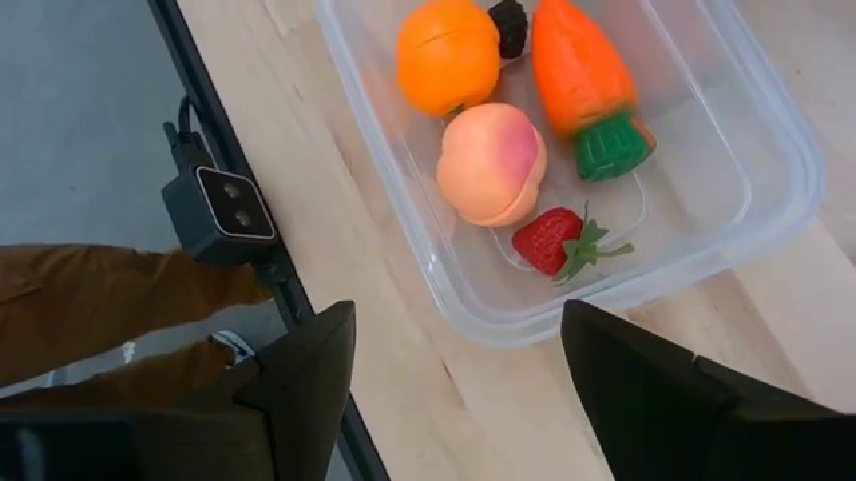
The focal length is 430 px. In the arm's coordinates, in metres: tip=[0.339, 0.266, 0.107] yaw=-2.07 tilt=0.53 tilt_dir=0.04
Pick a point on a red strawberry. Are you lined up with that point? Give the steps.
Red strawberry: pixel (557, 239)
Spot straight below the gripper: (512, 297)
Error right in the picture ≈ 0.023 m
Error up in the picture ≈ 0.027 m
Picture right, in the arm's axes = (cos(yaw), sin(yaw)) = (cos(-2.07), sin(-2.07)) = (-0.479, -0.878)
Picture up, in the arm's axes = (-sin(yaw), cos(yaw)) = (0.878, -0.479)
Move = error right * picture right + error up * picture up = 0.023 * (-0.479, -0.878) + 0.027 * (0.878, -0.479) = (0.013, -0.033) m
Target = tip + move = (0.339, 0.266) + (0.013, -0.033) = (0.352, 0.233) m
Length of the move = sqrt(0.013^2 + (-0.033)^2) = 0.035 m
Lined up (within 0.02 m)? 0.035 >= 0.02, so no
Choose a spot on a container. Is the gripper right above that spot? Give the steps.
Container: pixel (724, 193)
Spot straight below the gripper: (512, 297)
Error right in the picture ≈ 0.100 m
Error up in the picture ≈ 0.050 m
Picture right, in the arm's axes = (cos(yaw), sin(yaw)) = (cos(-2.07), sin(-2.07)) = (-0.479, -0.878)
Picture up, in the arm's axes = (-sin(yaw), cos(yaw)) = (0.878, -0.479)
Move = error right * picture right + error up * picture up = 0.100 * (-0.479, -0.878) + 0.050 * (0.878, -0.479) = (-0.004, -0.112) m
Target = tip + move = (0.339, 0.266) + (-0.004, -0.112) = (0.335, 0.154) m
Length of the move = sqrt((-0.004)^2 + (-0.112)^2) = 0.112 m
Lined up (within 0.02 m)? 0.112 >= 0.02, so no
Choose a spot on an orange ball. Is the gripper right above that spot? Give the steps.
Orange ball: pixel (447, 48)
Spot straight below the gripper: (512, 297)
Error right in the picture ≈ -0.022 m
Error up in the picture ≈ 0.114 m
Picture right, in the arm's axes = (cos(yaw), sin(yaw)) = (cos(-2.07), sin(-2.07)) = (-0.479, -0.878)
Picture up, in the arm's axes = (-sin(yaw), cos(yaw)) = (0.878, -0.479)
Move = error right * picture right + error up * picture up = -0.022 * (-0.479, -0.878) + 0.114 * (0.878, -0.479) = (0.111, -0.035) m
Target = tip + move = (0.339, 0.266) + (0.111, -0.035) = (0.450, 0.231) m
Length of the move = sqrt(0.111^2 + (-0.035)^2) = 0.116 m
Lined up (within 0.02 m)? 0.116 >= 0.02, so no
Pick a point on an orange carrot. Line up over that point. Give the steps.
Orange carrot: pixel (586, 87)
Spot straight below the gripper: (512, 297)
Error right in the picture ≈ 0.038 m
Error up in the picture ≈ 0.094 m
Picture right, in the arm's axes = (cos(yaw), sin(yaw)) = (cos(-2.07), sin(-2.07)) = (-0.479, -0.878)
Picture up, in the arm's axes = (-sin(yaw), cos(yaw)) = (0.878, -0.479)
Move = error right * picture right + error up * picture up = 0.038 * (-0.479, -0.878) + 0.094 * (0.878, -0.479) = (0.064, -0.078) m
Target = tip + move = (0.339, 0.266) + (0.064, -0.078) = (0.403, 0.188) m
Length of the move = sqrt(0.064^2 + (-0.078)^2) = 0.101 m
Lined up already (within 0.02 m)? 0.101 >= 0.02, so no
